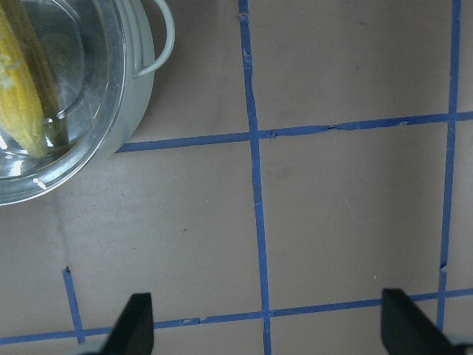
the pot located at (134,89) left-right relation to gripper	Left.
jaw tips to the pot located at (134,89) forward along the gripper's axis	161 mm.
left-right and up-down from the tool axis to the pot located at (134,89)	Left: 98 mm, then up: 105 mm.
